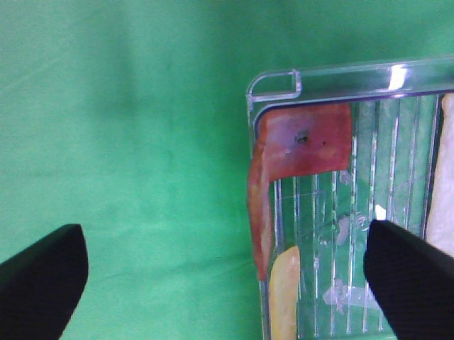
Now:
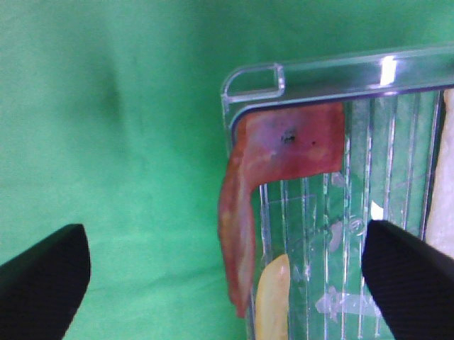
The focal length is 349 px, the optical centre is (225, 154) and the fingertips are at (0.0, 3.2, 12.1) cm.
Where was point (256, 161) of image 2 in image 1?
[272, 157]
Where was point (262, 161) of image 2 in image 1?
[278, 158]
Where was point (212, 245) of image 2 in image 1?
[229, 236]
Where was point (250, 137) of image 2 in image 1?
[267, 135]
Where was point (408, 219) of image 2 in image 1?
[410, 217]
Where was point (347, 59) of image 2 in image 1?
[356, 66]
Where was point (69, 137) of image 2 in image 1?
[106, 133]
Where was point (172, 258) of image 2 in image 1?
[192, 246]
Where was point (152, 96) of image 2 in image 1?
[182, 98]
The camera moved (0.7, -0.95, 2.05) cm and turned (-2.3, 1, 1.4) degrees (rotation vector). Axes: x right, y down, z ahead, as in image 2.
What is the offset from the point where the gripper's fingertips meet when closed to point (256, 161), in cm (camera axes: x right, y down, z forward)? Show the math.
Same point in image 1: (272, 157)
Lens distortion: small
Without the rotation = (272, 157) rotated by (2.3, -1, -1.4) degrees = (266, 142)
Shift in y = 142 − 161 = -19 px
Pixels from centre = 142 − 154 = -12 px
Depth = (focal length × move down − pixels from centre × move ahead) / shift = (349 × (-0.95) − (-12) × 2.05) / (-19) = (-331.55 − (-24.6)) / (-19) = -306.95 / (-19) = 16.2 cm
Right of the camera = (x − centre x) × depth / focal length = (256 − 225) × 16.2 / 349 = 1.4 cm
Down from the camera = (y − centre y) × depth / focal length = (161 − 154) × 16.2 / 349 = 0.3 cm
Offset = (right, down, depth) − fingertips = (1.4, 0.3, 16.2) − (0.0, 3.2, 12.1) = (1.4, -2.9, 4.1) cm
Between the fingers? no
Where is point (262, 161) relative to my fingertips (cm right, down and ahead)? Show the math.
Same point in image 1: (278, 158)
Lens distortion: small
Without the rotation = (278, 158) rotated by (2.3, -1, -1.4) degrees = (272, 143)
Shift in y = 143 − 161 = -18 px
Pixels from centre = 143 − 154 = -11 px
Depth = (focal length × move down − pixels from centre × move ahead) / shift = (349 × (-0.95) − (-11) × 2.05) / (-18) = (-331.55 − (-22.55)) / (-18) = -309 / (-18) = 17.2 cm
Right of the camera = (x − centre x) × depth / focal length = (262 − 225) × 17.2 / 349 = 1.8 cm
Down from the camera = (y − centre y) × depth / focal length = (161 − 154) × 17.2 / 349 = 0.3 cm
Offset = (right, down, depth) − fingertips = (1.8, 0.3, 17.2) − (0.0, 3.2, 12.1) = (1.8, -2.9, 5.1) cm
Between the fingers? no
